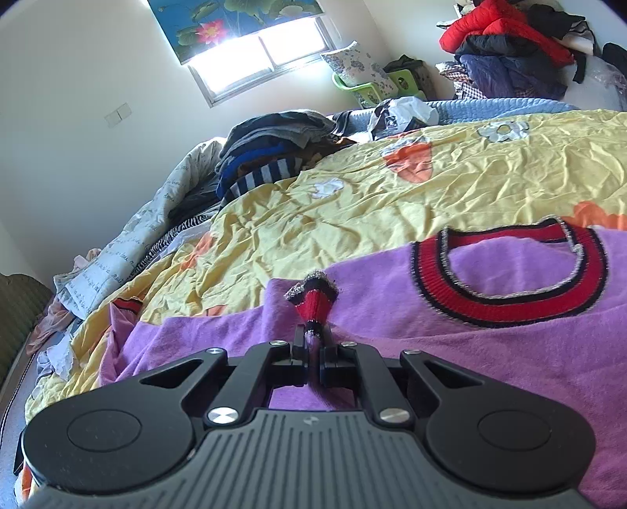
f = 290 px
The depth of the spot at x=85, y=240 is 5.1 ft.
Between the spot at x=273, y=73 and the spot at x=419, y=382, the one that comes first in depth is the spot at x=419, y=382.
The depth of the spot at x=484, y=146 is 1.2 ft.
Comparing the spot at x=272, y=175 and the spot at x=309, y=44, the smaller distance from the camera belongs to the spot at x=272, y=175.
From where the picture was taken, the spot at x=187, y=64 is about 5.0 ft away.
